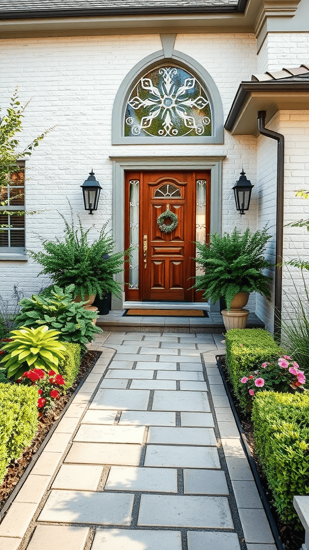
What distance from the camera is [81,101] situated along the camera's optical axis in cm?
683

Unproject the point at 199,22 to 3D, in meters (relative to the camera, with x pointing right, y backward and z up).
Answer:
(0.64, -6.46, 3.62)

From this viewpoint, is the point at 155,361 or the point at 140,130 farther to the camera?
the point at 140,130

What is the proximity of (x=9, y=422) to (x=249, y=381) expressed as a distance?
1.68 metres

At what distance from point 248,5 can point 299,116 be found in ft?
6.89

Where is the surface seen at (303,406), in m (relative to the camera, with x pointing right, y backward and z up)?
(0.84, -2.54, -0.74)

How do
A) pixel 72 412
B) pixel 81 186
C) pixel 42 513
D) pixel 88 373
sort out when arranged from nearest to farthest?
pixel 42 513
pixel 72 412
pixel 88 373
pixel 81 186

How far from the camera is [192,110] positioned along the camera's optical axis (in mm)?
6898

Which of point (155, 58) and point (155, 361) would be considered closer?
point (155, 361)

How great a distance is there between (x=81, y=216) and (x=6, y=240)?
1318 millimetres

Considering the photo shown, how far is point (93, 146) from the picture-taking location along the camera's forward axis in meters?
6.84

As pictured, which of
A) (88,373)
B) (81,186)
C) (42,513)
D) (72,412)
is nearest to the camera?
(42,513)

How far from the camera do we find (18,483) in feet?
8.09

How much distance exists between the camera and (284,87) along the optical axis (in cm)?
448

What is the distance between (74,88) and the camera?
6824 mm

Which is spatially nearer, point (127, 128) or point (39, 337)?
point (39, 337)

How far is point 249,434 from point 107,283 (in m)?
2.83

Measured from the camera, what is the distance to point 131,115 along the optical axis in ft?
22.8

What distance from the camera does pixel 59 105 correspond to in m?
6.86

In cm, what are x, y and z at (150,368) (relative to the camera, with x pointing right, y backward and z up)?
(-4, -454, -94)

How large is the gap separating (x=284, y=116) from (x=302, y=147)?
40 centimetres

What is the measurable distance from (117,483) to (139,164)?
17.0ft

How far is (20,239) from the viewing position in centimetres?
717
